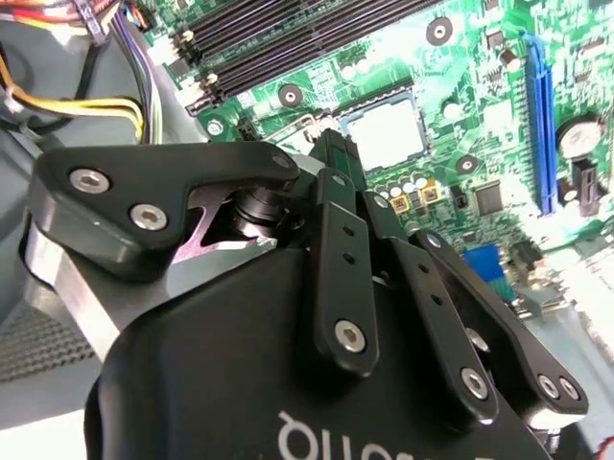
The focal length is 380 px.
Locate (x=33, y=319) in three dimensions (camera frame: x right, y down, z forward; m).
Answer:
(-0.115, 0.039, 0.159)

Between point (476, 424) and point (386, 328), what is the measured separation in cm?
2.5

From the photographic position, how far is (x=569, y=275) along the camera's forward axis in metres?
0.235

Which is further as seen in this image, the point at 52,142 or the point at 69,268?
the point at 52,142

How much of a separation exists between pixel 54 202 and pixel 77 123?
0.570ft

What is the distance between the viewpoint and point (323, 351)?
0.207 feet

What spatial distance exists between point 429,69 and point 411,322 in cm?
14.1

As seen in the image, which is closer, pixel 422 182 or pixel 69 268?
pixel 69 268

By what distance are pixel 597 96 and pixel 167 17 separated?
0.692 ft

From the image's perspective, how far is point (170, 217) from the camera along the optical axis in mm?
78

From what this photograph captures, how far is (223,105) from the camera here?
19.4cm

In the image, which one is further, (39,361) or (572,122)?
(572,122)

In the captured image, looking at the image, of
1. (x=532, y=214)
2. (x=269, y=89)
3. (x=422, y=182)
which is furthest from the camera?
(x=532, y=214)

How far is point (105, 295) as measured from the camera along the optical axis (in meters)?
0.070

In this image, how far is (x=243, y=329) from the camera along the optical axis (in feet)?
0.223

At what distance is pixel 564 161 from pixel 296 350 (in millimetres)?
214

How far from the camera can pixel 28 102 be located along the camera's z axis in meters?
0.142

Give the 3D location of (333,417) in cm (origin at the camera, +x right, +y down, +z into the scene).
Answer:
(0.5, 3.1, 6.2)

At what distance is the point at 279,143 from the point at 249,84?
1.41 inches

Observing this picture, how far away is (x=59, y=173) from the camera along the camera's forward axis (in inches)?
2.81

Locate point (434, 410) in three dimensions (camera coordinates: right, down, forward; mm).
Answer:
(25, 35, 72)

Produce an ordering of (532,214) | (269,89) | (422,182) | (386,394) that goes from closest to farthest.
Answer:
(386,394) < (269,89) < (422,182) < (532,214)

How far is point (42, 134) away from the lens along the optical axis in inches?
8.33
